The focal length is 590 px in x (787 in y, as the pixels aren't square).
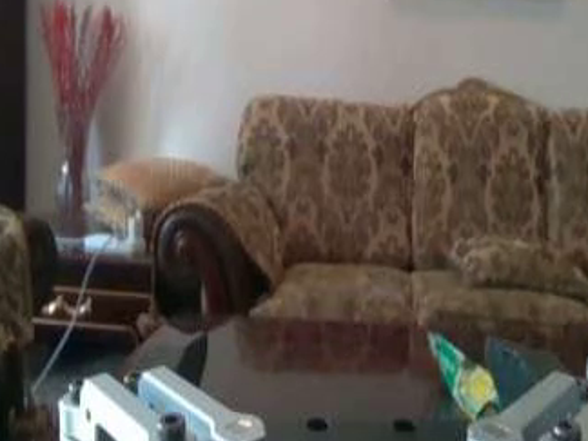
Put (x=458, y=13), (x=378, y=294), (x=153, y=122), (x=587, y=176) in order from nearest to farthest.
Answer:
(x=378, y=294) → (x=587, y=176) → (x=458, y=13) → (x=153, y=122)

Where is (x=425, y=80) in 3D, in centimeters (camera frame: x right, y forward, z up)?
(60.4, 265.5, 48.7)

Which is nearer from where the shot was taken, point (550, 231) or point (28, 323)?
point (28, 323)

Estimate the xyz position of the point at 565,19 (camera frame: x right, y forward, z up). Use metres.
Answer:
(1.216, 2.543, 0.680)

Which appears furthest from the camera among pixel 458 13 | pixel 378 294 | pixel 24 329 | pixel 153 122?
pixel 153 122

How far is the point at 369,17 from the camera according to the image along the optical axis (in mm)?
2662

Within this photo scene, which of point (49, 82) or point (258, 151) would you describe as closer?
point (258, 151)

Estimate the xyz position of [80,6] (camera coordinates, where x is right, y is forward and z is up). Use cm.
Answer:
(-103.0, 283.4, 78.3)

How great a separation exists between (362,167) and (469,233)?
0.468 meters

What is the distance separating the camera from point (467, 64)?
8.603 feet

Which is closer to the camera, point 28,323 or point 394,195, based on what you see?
point 28,323

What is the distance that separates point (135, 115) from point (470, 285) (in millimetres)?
1718

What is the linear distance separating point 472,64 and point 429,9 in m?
0.272

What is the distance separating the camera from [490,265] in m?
1.922

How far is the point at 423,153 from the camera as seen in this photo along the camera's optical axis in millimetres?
2394

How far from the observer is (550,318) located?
1735 millimetres

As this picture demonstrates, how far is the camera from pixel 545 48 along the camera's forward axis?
8.420 ft

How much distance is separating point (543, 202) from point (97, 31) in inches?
81.40

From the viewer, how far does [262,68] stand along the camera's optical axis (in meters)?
2.747

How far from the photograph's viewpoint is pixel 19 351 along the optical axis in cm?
144.3

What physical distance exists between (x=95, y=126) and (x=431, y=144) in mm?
1606

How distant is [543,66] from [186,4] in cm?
166.7

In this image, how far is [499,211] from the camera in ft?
7.575
